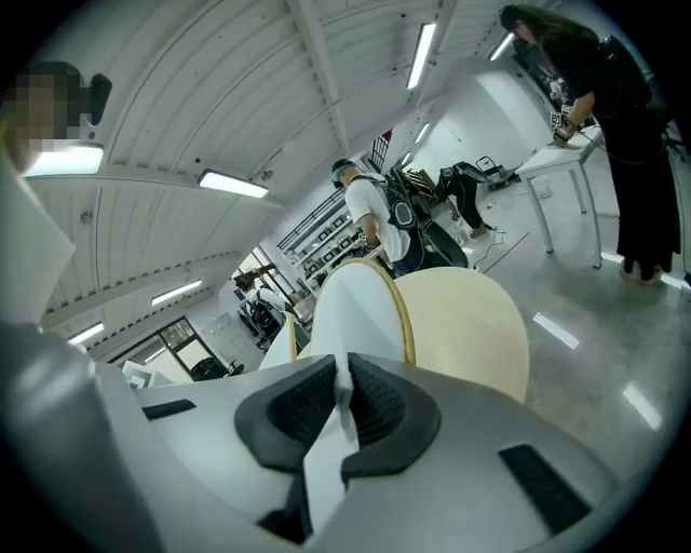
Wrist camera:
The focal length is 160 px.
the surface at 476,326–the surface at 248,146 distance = 2.72 metres
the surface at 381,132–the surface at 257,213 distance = 3.42 metres
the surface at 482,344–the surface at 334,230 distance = 3.25 metres
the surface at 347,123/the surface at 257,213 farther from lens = the surface at 257,213
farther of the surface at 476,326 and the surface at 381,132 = the surface at 381,132
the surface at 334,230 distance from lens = 3.32 metres
